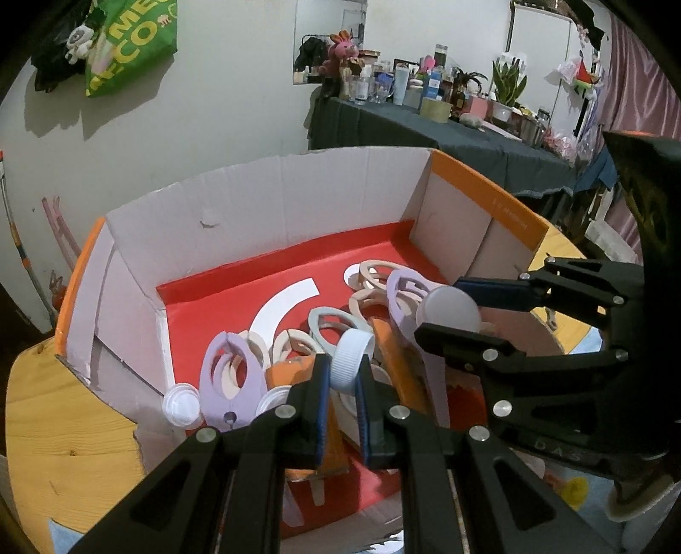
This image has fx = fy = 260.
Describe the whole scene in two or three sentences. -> Black gripper jaws reach into an open cardboard box with a red bottom, which holds lilac and pale looped plastic pieces, caps and orange pieces. The box rests on a yellowish wooden surface. Behind it are a pale wall with a green bag hanging on it and a dark-covered table crowded with bottles, a plant and other items.
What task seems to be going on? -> A gripper seems to be picking up or placing a white ribbed cap in a box of assorted small items.
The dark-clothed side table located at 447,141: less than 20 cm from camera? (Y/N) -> N.
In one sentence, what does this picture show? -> It shows black gripper jaws holding a small white cap over an open box of mixed plastic pieces in a cluttered room.
